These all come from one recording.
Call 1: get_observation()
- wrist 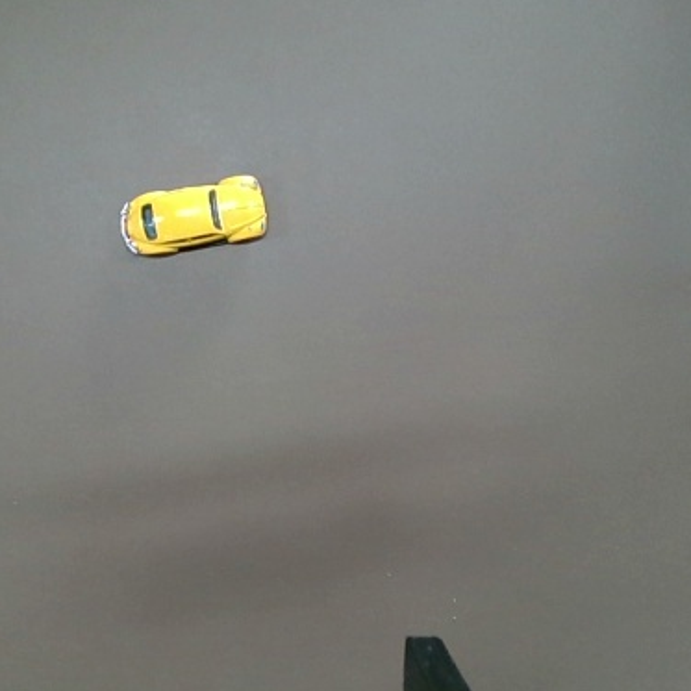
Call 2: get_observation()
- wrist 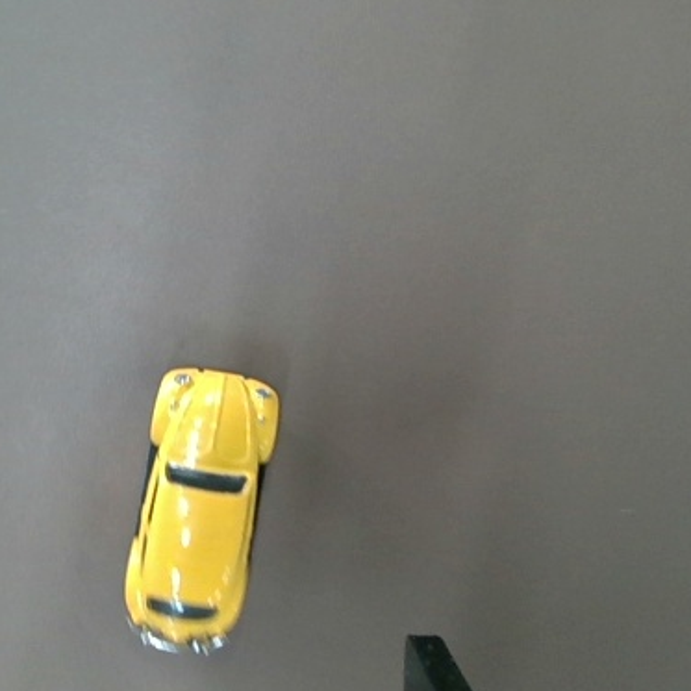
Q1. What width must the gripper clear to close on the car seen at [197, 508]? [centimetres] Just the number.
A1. 4.2

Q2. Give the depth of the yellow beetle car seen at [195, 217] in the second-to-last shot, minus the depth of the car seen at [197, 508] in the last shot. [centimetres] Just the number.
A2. 26.8

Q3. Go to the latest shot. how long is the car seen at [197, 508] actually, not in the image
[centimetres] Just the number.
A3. 10.8

